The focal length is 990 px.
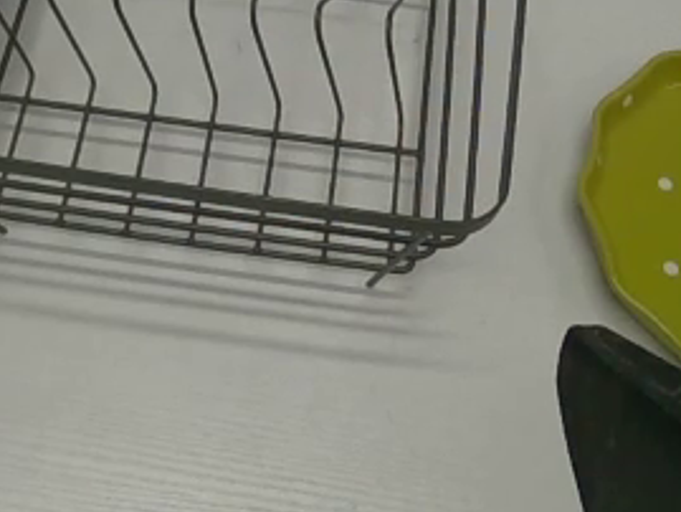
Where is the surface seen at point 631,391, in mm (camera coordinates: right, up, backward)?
(35, -16, -121)

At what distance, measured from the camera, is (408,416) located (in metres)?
0.441

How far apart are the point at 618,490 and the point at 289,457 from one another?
315 mm

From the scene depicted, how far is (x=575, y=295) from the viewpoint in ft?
1.552

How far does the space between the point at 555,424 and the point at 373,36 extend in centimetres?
22.0

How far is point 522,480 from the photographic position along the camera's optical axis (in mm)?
435

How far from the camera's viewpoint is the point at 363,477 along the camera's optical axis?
429 millimetres

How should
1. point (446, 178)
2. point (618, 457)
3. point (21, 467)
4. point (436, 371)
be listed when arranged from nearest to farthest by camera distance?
point (618, 457)
point (21, 467)
point (436, 371)
point (446, 178)

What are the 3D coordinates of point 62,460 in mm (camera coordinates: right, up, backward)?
(-119, -87, -420)

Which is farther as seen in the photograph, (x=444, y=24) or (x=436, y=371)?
(x=444, y=24)

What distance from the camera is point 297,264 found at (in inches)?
18.36

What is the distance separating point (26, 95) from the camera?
48.4cm

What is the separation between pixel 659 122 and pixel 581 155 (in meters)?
0.045

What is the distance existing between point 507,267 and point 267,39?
171mm

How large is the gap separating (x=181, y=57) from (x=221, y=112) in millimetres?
39

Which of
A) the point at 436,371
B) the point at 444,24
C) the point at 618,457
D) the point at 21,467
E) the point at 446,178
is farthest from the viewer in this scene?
the point at 444,24

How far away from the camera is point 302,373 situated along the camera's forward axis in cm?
44.5

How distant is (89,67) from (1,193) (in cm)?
8.2

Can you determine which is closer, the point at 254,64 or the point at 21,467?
the point at 21,467

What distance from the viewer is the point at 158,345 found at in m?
0.444

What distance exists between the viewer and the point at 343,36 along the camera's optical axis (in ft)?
1.708

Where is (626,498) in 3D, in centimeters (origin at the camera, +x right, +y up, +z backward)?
(3.5, -2.9, -12.2)
